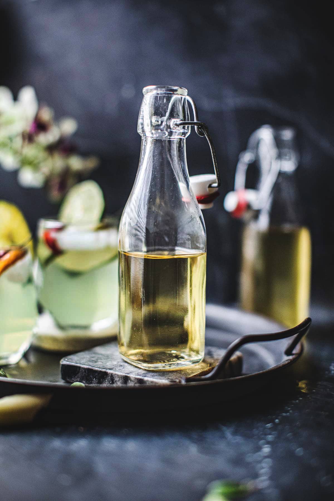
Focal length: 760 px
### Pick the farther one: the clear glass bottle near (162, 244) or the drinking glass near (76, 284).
the drinking glass

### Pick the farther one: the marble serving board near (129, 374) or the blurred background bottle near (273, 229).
the blurred background bottle

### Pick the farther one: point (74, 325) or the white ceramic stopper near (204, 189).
point (74, 325)

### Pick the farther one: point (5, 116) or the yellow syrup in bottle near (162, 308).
point (5, 116)

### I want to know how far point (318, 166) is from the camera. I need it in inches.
28.4in

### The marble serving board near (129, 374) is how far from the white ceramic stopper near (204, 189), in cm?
13.5cm

